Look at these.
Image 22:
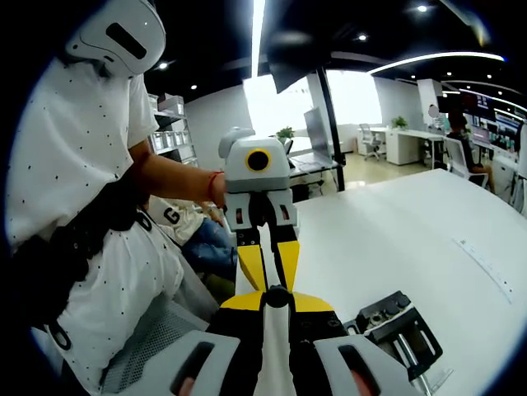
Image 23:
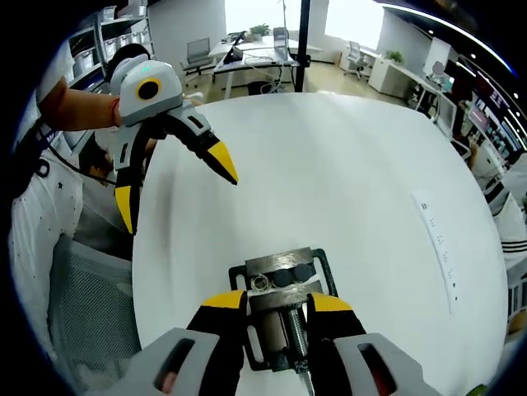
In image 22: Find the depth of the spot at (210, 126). Approximately 3.94 m.
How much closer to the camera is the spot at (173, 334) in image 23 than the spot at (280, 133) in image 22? 3.22 m.
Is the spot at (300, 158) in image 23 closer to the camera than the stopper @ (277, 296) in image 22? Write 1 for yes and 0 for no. 0
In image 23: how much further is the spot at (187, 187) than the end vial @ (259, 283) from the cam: Approximately 0.12 m.
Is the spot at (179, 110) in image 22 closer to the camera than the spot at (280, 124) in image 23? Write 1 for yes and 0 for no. 0
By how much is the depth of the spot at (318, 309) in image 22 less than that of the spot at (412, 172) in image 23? 0.26 m.
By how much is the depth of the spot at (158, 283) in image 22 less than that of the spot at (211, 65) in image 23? 2.63 m.
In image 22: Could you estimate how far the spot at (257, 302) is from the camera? Approximately 0.09 m.
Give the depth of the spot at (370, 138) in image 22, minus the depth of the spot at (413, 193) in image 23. 3.16 m.
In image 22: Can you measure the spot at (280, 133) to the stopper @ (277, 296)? Approximately 3.53 m.
